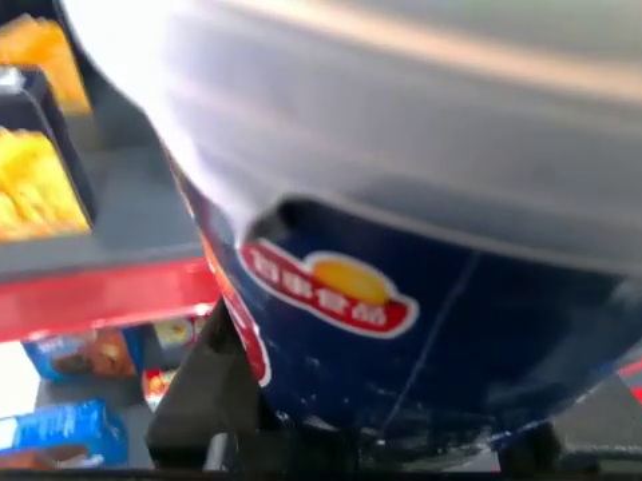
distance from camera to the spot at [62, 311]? Around 11.6 inches.
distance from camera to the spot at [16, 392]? Around 24.8 inches.
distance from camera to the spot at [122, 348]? Around 24.1 inches.
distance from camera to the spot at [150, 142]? Around 15.3 inches.
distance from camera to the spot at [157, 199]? Around 13.3 inches.
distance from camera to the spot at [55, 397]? Around 24.2 inches.
